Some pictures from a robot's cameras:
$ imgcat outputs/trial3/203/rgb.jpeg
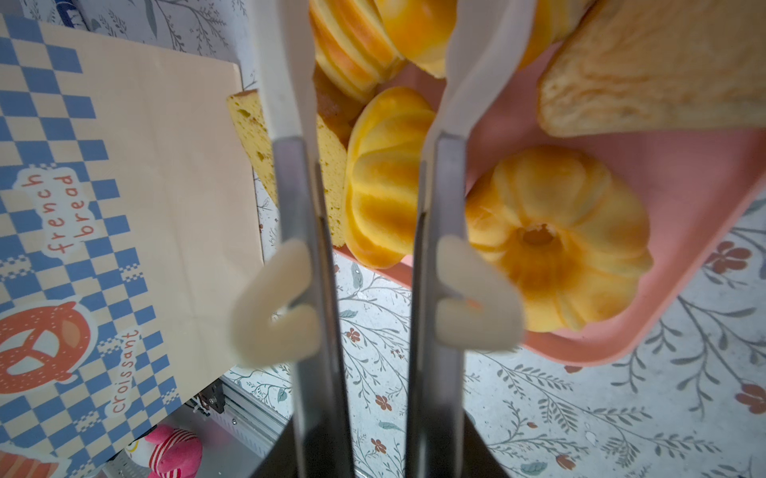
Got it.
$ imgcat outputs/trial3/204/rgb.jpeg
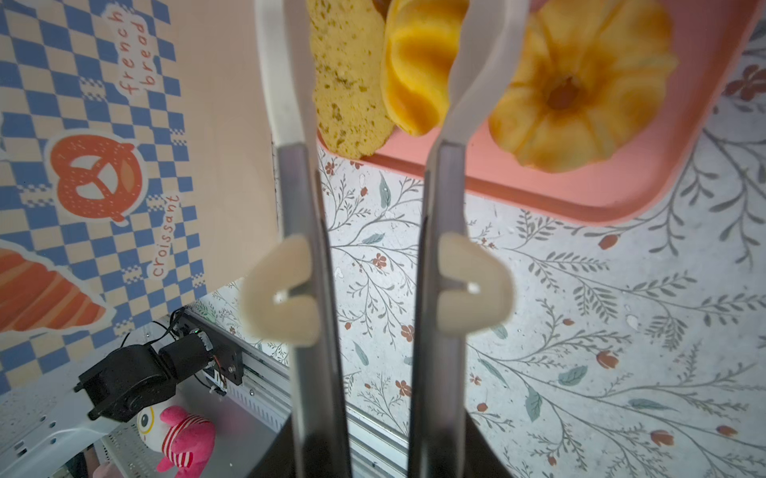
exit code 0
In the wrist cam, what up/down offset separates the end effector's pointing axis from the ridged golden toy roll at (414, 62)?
10.0cm up.
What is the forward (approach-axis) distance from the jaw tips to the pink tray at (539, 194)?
11.5cm.
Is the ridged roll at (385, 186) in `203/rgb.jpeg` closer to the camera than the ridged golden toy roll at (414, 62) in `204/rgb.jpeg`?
Yes.
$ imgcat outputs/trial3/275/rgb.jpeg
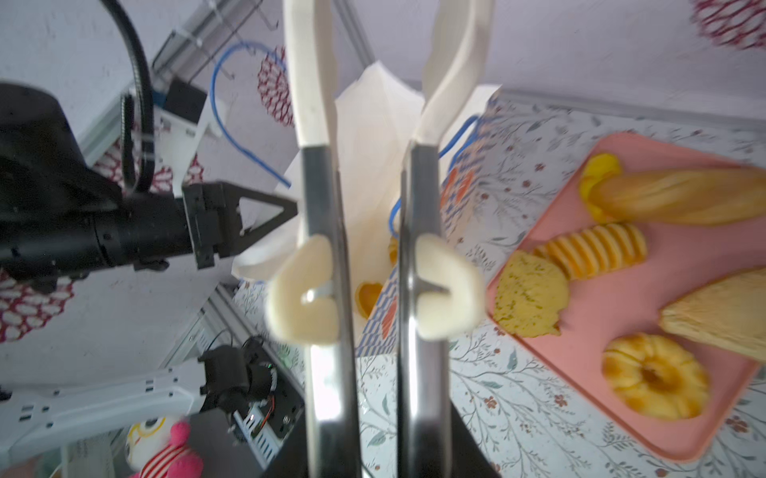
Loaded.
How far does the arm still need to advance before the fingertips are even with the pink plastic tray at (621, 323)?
20.4cm.
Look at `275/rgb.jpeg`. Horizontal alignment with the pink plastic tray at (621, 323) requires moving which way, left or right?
Right.
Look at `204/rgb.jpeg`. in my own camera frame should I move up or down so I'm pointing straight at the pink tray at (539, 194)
Up.
